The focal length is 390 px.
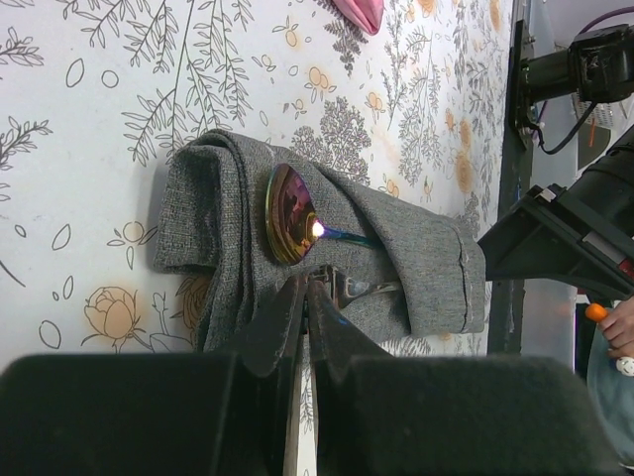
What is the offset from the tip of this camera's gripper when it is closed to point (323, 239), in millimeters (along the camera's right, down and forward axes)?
(8, -19, 36)

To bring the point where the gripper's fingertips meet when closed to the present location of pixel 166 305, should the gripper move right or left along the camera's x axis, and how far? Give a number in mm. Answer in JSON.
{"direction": "left", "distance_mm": 54}

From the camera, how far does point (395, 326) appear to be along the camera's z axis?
0.797 ft

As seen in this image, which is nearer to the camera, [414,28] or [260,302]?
[260,302]

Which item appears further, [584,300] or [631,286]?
[584,300]

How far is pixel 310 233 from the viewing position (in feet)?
0.530

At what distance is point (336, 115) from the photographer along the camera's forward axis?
23.6 centimetres

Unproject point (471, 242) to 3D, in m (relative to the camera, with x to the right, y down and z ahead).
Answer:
(0.125, 0.001, 0.298)

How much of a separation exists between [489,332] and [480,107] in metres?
0.250

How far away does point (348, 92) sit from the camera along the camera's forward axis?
0.246 m

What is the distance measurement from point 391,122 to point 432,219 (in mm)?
78

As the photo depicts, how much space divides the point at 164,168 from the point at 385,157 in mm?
169

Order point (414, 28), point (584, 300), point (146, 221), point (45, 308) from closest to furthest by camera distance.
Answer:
point (45, 308) < point (146, 221) < point (414, 28) < point (584, 300)

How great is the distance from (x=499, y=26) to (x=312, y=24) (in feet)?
1.347

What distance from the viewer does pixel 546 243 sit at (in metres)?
0.296

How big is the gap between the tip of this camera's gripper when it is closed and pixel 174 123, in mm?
84

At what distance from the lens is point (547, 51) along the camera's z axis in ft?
2.390

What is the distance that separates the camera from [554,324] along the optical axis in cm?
68.0

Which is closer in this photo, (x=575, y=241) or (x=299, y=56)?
(x=299, y=56)

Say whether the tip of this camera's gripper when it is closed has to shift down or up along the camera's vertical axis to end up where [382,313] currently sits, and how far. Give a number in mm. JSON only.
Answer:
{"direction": "down", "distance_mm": 24}

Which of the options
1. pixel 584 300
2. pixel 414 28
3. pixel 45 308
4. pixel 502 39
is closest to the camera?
pixel 45 308

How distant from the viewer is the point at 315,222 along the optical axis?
0.541 feet

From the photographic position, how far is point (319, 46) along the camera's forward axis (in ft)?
0.743

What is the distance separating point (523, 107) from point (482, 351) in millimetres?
358

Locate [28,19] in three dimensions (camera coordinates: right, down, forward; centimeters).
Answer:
(-8.8, -7.0, 12.1)

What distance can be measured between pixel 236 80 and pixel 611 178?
28.2cm

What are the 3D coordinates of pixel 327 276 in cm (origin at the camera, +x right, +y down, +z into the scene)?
(0.8, 1.6, 17.8)
